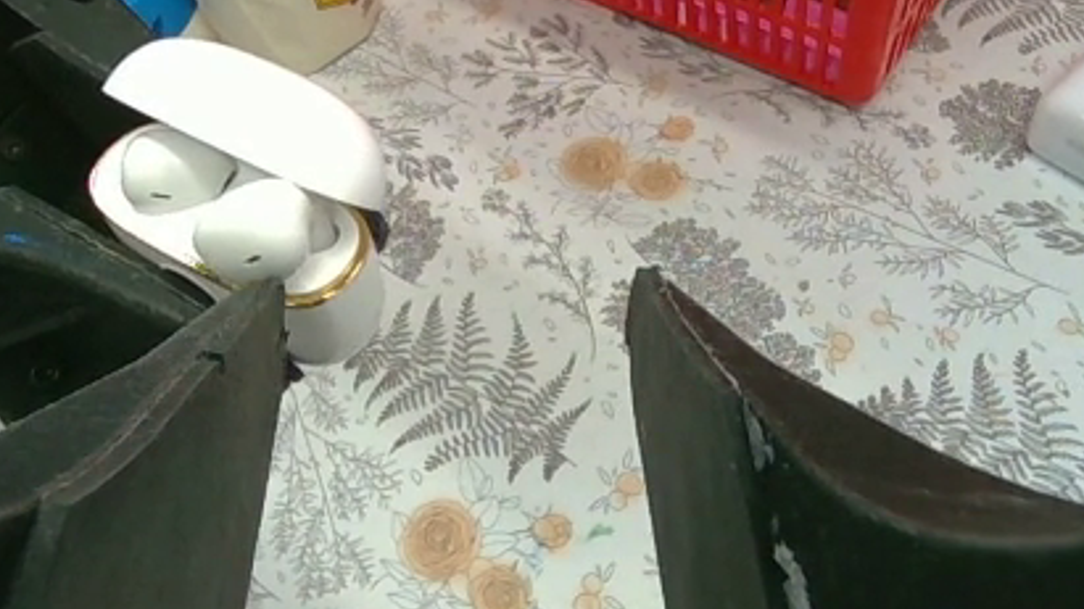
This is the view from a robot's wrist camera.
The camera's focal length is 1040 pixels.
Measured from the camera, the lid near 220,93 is 6.4 inches away.
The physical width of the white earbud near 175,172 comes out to 0.5 inches.
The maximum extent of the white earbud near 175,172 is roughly 0.7 inches.
